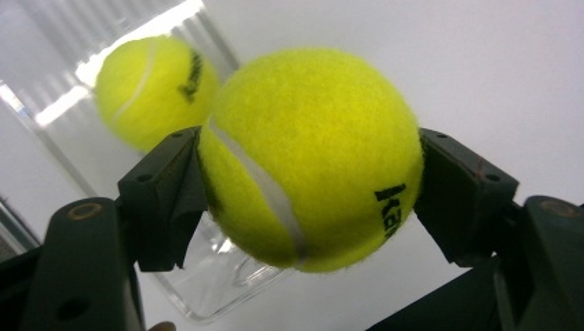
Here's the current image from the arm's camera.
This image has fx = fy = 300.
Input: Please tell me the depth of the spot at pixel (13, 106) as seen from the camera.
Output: 0.204 m
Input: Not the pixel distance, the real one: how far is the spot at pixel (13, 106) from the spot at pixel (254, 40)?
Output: 0.172 m
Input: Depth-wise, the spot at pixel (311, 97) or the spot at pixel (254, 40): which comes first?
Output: The spot at pixel (311, 97)
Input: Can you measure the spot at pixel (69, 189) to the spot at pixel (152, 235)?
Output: 0.197 m
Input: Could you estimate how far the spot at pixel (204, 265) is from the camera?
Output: 0.235 m
